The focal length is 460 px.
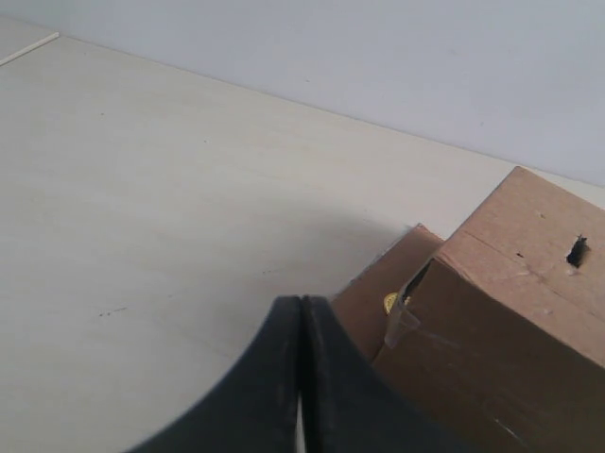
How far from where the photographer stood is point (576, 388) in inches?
9.54

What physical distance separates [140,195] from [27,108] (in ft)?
0.600

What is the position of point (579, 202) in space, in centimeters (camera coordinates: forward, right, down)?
(37.6, 22.3, -0.2)

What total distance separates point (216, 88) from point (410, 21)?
269 mm

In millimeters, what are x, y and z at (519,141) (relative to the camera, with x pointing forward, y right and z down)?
(672, 313, -92)

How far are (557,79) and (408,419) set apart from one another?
0.658 meters

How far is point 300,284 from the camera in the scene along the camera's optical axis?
378 mm

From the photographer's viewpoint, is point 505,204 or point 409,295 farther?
point 505,204

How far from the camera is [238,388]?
7.5cm

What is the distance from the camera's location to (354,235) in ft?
1.471

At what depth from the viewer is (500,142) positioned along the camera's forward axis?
2.219 ft

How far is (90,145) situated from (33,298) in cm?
19.7

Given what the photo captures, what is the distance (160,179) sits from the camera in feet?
1.461

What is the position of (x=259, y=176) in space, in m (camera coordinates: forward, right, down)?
(0.491, -0.044, -0.030)

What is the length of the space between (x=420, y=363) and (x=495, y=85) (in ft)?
1.508

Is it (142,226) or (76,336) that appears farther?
(142,226)

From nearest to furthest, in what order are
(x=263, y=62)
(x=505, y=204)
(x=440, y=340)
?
1. (x=440, y=340)
2. (x=505, y=204)
3. (x=263, y=62)

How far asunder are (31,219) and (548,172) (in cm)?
66.7

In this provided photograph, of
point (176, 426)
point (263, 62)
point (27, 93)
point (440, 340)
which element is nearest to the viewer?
point (176, 426)

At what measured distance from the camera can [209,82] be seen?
2.143ft

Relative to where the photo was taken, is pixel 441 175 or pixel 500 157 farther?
pixel 500 157

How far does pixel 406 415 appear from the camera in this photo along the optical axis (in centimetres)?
6.8

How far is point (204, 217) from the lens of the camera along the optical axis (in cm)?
41.7
